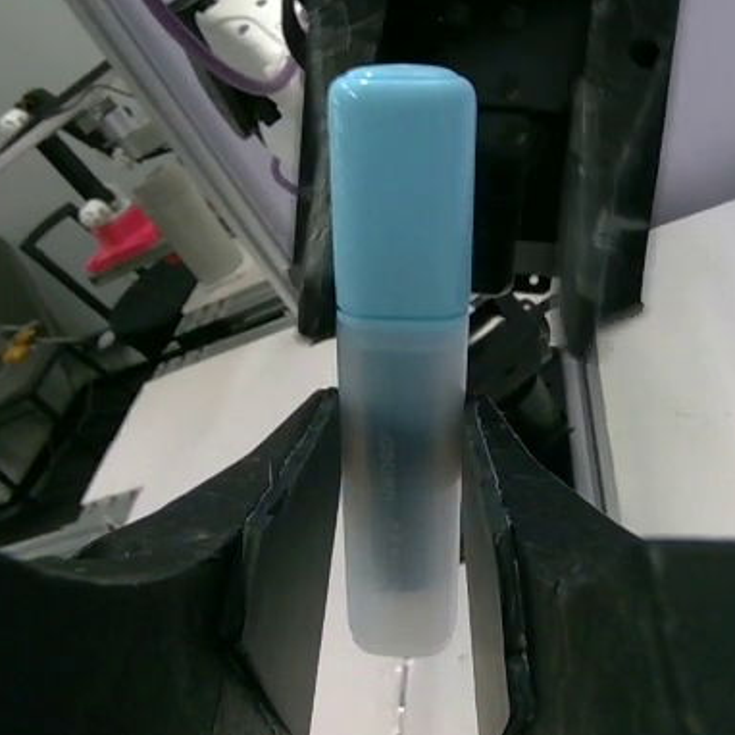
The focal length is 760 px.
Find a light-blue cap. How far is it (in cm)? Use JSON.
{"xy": [403, 120], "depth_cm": 12.0}
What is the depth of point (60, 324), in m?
2.74
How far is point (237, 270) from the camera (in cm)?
119.1
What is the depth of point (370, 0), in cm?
18.1
